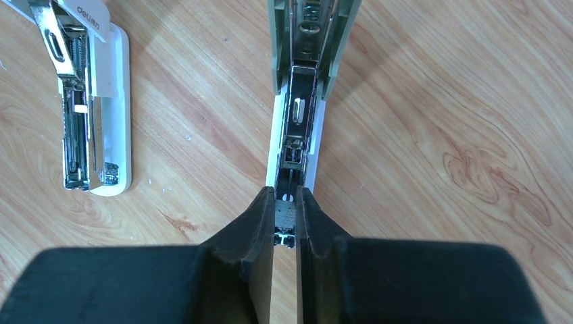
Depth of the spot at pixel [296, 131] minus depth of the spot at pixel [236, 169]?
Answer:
Approximately -3.7 centimeters.
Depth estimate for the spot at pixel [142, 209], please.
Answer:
It's about 19.5 centimeters away.
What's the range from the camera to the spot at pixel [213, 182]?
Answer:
Roughly 18.9 centimeters from the viewpoint.
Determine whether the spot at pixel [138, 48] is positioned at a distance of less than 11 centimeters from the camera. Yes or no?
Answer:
No.
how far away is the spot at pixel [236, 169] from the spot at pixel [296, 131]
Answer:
Somewhere around 5.6 centimeters.
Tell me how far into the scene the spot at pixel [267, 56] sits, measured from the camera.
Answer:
17.4 centimeters from the camera.
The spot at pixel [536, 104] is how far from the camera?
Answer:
17.1 centimeters.
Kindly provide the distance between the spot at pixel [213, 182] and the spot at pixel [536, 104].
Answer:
Around 20.3 centimeters, point to point.
